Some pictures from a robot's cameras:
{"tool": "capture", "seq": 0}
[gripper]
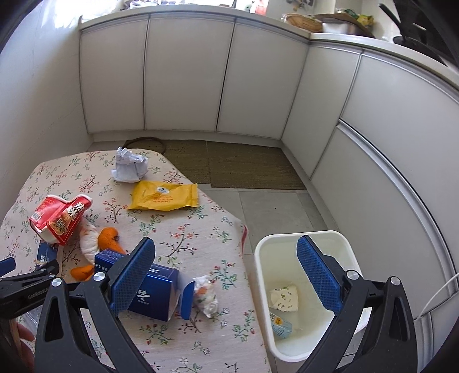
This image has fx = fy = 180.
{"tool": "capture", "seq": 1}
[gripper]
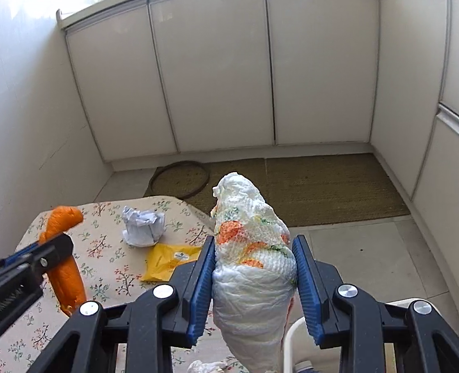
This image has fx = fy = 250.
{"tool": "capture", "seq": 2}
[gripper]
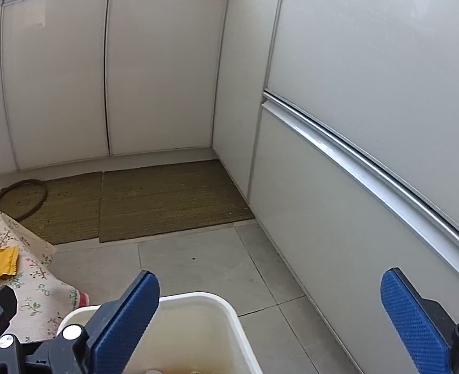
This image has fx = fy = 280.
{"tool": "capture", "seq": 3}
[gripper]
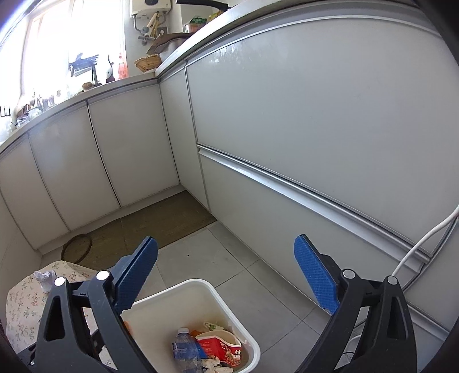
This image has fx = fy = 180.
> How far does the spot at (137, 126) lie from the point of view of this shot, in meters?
It's 0.803 m away.
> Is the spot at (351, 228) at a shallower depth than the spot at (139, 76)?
yes
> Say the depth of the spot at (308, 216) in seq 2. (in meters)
The camera is 0.500 m from the spot at (308, 216) in seq 2.
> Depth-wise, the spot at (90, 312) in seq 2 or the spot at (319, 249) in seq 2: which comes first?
It looks like the spot at (90, 312) in seq 2 is nearer.
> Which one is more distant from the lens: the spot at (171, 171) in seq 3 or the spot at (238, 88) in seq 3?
The spot at (171, 171) in seq 3 is further.
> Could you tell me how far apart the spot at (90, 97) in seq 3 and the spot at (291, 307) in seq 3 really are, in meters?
~1.219 m
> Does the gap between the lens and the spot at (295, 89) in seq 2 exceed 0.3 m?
yes
